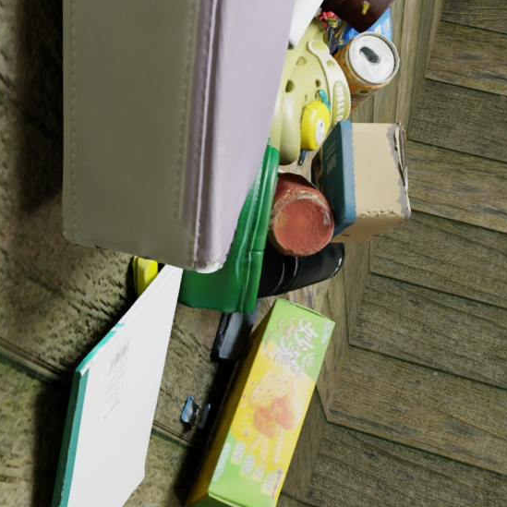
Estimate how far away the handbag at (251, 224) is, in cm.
63.7
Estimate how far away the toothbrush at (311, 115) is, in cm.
108.0
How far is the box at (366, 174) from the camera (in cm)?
73.9
